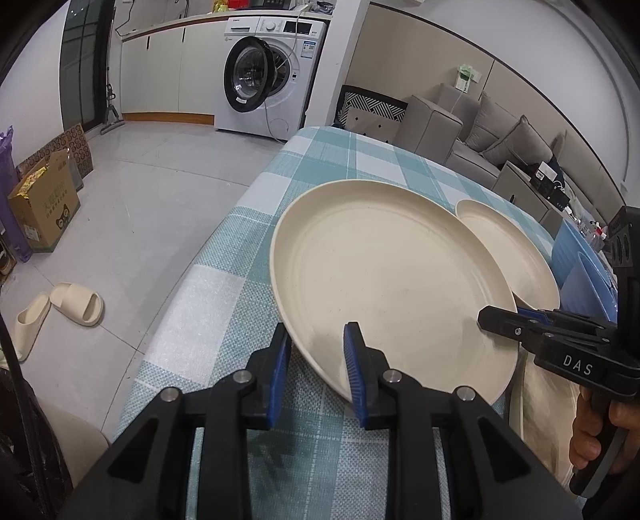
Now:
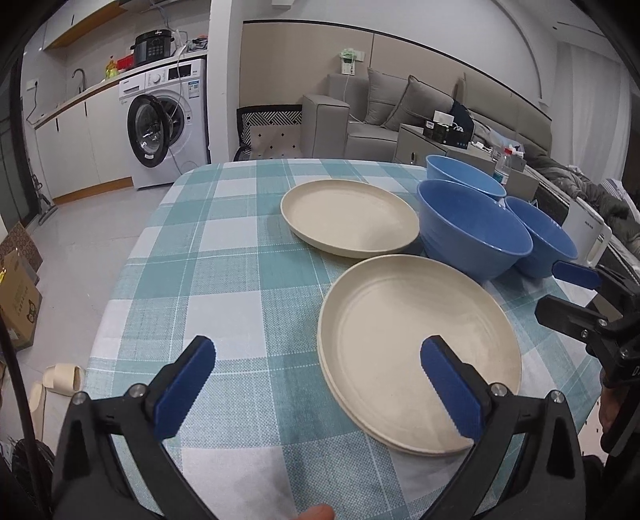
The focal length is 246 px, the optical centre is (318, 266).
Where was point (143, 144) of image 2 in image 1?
[237, 86]
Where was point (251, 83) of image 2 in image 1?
[363, 65]
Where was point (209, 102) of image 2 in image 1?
[320, 67]
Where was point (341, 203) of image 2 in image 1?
[492, 236]
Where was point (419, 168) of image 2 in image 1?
[532, 219]
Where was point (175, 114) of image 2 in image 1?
[281, 67]
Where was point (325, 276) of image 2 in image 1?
hidden
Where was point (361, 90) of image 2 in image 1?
[469, 111]
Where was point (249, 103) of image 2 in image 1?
[355, 83]
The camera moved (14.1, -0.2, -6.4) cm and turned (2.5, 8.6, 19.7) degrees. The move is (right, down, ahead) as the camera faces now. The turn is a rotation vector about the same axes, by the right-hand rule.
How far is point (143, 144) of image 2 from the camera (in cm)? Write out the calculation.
Match in image 1: (237, 86)
Lens distortion: too large to triangulate
Depth ≈ 112.1 cm
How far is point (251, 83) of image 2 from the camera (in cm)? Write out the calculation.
Match in image 1: (363, 65)
Lens distortion: too large to triangulate
Depth ≈ 149.7 cm
